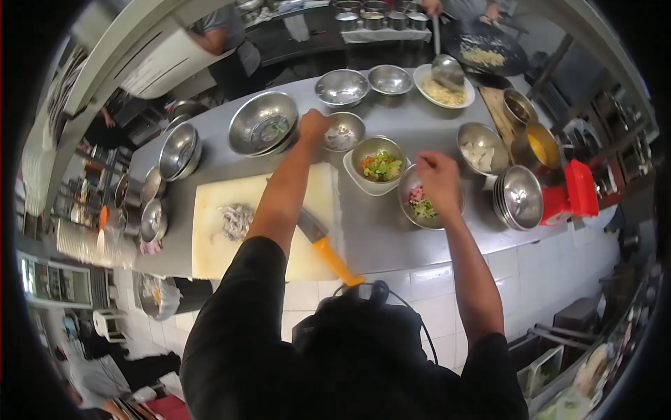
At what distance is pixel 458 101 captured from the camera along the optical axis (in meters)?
0.56

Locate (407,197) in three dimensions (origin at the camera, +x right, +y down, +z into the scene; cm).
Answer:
(16.7, -4.2, 52.5)

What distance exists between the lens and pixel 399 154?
0.53 metres

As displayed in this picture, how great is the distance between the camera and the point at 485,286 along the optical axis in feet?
0.91

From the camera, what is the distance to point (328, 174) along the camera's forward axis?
55.8 centimetres

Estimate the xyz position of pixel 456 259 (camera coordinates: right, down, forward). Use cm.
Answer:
(19.6, 7.9, 32.5)

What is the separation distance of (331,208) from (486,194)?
47.2 cm

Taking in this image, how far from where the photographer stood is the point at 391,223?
0.56 metres

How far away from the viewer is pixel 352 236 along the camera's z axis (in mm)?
572

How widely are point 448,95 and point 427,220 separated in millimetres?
411

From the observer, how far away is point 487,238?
486mm

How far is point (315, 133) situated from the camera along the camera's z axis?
1.533ft

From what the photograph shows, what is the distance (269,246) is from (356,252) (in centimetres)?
34.3

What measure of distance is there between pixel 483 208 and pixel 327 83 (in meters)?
0.62

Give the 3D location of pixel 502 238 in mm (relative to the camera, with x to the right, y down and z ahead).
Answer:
(456, 71, 482)

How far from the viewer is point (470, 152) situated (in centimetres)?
52.3
